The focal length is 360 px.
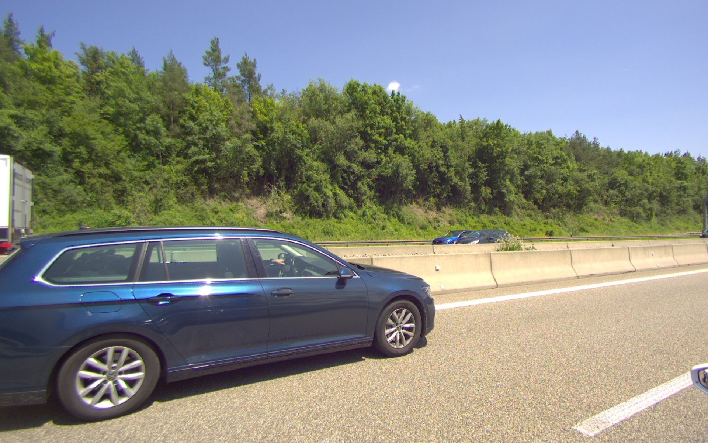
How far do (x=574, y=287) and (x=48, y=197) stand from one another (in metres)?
17.2

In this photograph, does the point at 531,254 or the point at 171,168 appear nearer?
the point at 531,254

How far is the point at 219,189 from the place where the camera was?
1372 inches

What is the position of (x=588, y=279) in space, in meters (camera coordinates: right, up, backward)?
(6.33, -1.46, -9.90)

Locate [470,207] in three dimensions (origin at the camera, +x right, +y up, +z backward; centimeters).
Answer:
(1612, 229, -5145)

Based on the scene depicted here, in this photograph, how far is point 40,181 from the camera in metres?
13.0

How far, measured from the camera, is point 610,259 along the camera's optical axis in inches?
475

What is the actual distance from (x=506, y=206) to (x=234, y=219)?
1565 inches

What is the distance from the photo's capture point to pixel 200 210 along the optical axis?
1206 inches

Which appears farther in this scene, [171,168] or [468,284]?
[171,168]

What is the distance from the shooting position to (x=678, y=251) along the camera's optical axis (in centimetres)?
1490

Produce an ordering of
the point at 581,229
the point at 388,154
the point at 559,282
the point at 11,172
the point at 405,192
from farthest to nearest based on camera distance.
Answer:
the point at 581,229 > the point at 405,192 > the point at 388,154 > the point at 11,172 > the point at 559,282

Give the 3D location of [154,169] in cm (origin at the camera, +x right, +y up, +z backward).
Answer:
(-1729, 452, -3106)

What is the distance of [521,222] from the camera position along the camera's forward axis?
5241 centimetres

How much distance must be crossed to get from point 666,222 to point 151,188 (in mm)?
92458

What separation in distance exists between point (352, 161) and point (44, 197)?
1151 inches

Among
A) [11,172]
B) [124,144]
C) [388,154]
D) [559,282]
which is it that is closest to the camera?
[559,282]

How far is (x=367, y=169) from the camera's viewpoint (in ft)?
136

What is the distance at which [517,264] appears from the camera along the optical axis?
960 centimetres

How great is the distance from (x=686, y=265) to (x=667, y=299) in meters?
8.53

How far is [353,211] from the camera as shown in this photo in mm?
39503

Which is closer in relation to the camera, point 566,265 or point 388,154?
point 566,265

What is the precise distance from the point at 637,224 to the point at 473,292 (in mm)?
78166
